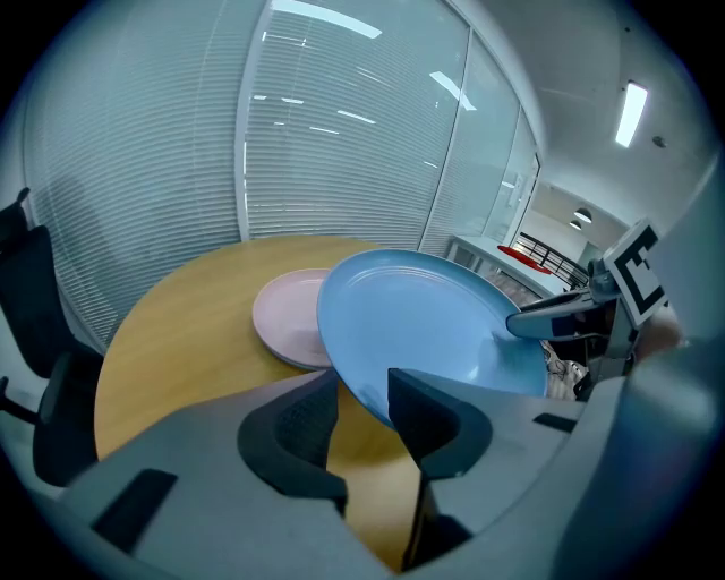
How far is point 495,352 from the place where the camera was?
0.15 metres

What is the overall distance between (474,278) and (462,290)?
0.083 feet

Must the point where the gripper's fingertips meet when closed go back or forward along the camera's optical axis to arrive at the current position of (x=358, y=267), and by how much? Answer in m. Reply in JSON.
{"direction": "forward", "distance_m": 0.072}

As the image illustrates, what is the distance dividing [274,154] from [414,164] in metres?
0.75

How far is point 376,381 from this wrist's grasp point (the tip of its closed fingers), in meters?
0.02

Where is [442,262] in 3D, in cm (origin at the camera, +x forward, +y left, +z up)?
(22.1, -10.7, 3.6)

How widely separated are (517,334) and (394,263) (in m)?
0.17

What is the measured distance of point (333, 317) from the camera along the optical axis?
13.9 centimetres

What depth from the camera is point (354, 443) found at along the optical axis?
0.578 ft

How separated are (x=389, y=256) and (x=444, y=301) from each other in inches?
3.37

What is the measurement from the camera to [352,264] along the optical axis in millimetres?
177

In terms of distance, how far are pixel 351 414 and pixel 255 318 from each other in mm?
219

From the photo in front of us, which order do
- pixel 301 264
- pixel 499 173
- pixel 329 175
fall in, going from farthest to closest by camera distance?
pixel 499 173, pixel 329 175, pixel 301 264

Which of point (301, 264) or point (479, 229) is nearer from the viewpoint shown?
point (301, 264)

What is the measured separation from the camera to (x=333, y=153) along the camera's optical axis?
63.3 centimetres

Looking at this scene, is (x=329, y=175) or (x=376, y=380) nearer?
(x=376, y=380)

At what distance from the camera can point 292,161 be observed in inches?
22.56

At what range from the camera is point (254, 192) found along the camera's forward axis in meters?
0.56

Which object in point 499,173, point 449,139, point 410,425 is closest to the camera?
point 410,425

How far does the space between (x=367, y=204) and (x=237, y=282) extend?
2.424 feet

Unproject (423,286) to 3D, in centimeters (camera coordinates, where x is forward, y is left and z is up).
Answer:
(20.0, -7.1, 0.3)

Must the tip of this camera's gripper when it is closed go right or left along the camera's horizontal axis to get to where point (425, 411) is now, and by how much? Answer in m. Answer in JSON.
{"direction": "right", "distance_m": 0.019}

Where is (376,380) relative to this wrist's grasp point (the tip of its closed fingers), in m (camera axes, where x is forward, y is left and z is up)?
(0.009, -0.001, -0.015)

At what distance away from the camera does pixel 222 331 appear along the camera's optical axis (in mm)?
260

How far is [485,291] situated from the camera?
0.20m

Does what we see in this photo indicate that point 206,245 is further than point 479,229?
No

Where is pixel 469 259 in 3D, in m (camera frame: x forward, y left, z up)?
(1.953, -1.332, 0.361)
